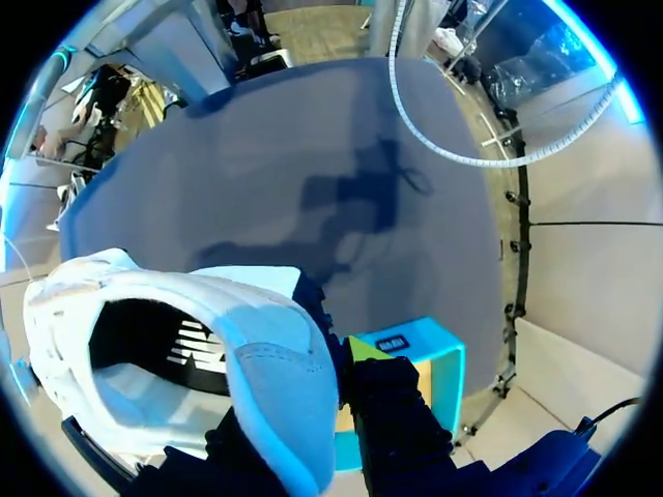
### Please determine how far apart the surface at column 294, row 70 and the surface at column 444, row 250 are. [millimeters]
545 mm

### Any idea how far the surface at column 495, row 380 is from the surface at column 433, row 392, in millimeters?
264 mm

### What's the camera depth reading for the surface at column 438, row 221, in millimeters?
417 mm

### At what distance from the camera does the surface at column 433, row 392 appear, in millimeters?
427 mm

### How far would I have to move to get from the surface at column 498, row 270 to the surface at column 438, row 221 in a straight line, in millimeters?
222 mm

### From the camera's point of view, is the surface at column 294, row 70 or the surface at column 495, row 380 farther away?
The surface at column 495, row 380

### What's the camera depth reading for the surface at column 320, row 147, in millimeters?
404 mm

